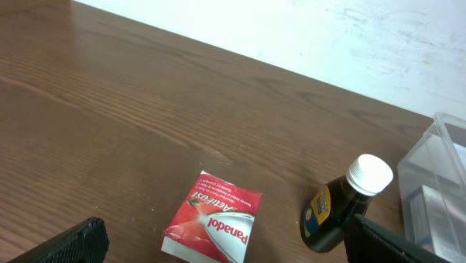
If the container @ (430, 167) were picked up and set down at the red Panadol box @ (207, 235), it would have traveled across the image to the left.
toward the white cap @ (370, 175), the camera-relative depth direction for the container @ (430, 167): closer
To line up with the gripper, the dark bottle @ (343, 198) must be moved to the left in this image.
The white cap @ (370, 175) is the target; the vertical direction the red Panadol box @ (207, 235) needs to travel in the image is up.
In this photo, the way the red Panadol box @ (207, 235) must go, left or right, to reach the white cap @ (370, 175) is right.
